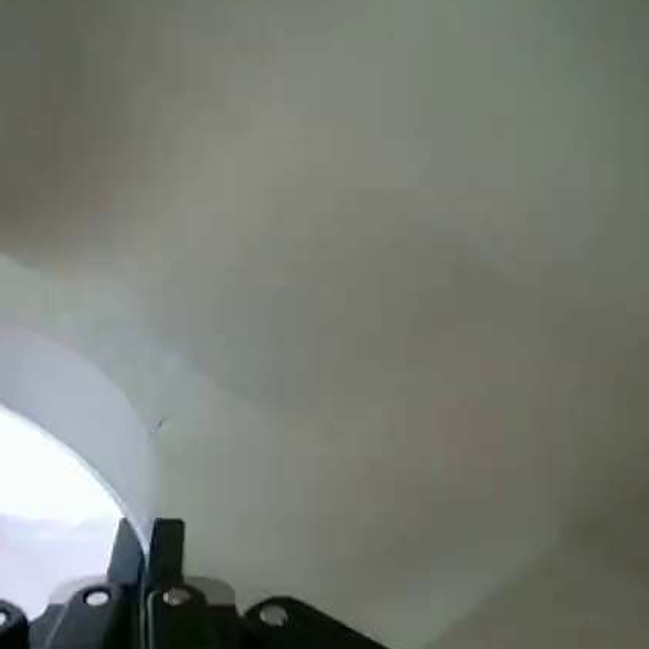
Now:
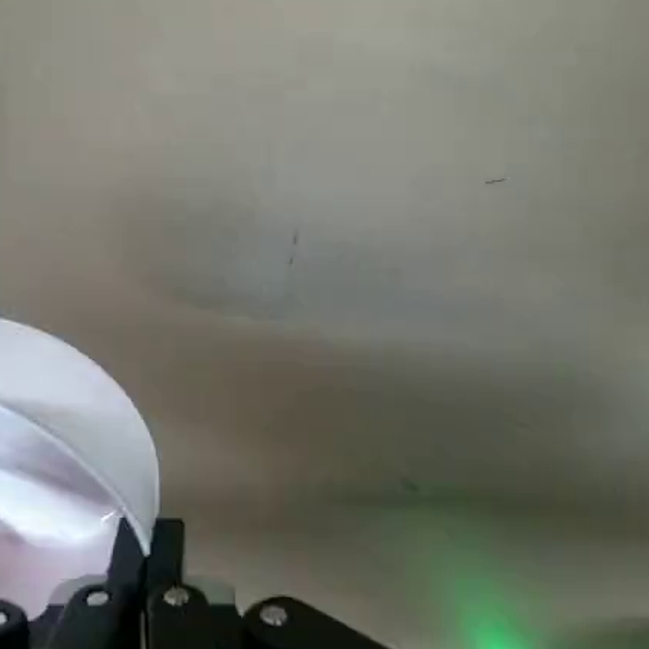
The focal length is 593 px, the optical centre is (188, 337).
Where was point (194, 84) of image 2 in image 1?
[119, 286]
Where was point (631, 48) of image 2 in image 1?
[450, 381]
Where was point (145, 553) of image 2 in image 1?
on the gripper
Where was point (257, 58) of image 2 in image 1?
[177, 287]
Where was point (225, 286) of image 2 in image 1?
hidden
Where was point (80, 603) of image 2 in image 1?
on the gripper
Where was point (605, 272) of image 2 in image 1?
[390, 527]
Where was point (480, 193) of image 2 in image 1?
[315, 440]
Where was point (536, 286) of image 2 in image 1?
[336, 520]
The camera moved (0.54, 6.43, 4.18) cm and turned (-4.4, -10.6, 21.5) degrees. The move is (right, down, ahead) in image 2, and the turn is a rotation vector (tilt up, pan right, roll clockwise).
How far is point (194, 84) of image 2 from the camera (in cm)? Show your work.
Same point in image 1: (119, 286)
Lens distortion: small
Corrected for the turn = (119, 286) rotated by (4.4, 10.6, -21.5) degrees = (204, 250)
Parallax in y = 250 − 84 = 166 px
Pixels from centre = 250 − 337 = -87 px
Depth = (focal length × move down − pixels from centre × move ahead) / parallax = (593 × 6.43 − (-87) × 4.18) / 166 = (3812.99 − (-363.66)) / 166 = 4176.65 / 166 = 25.2 cm
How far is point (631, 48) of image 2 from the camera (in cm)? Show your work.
Same point in image 1: (450, 381)
Lens distortion: small
Corrected for the turn = (450, 381) rotated by (4.4, 10.6, -21.5) degrees = (582, 206)
Parallax in y = 206 − 48 = 158 px
Pixels from centre = 206 − 337 = -131 px
Depth = (focal length × move down − pixels from centre × move ahead) / parallax = (593 × 6.43 − (-131) × 4.18) / 158 = (3812.99 − (-547.58)) / 158 = 4360.57 / 158 = 27.6 cm
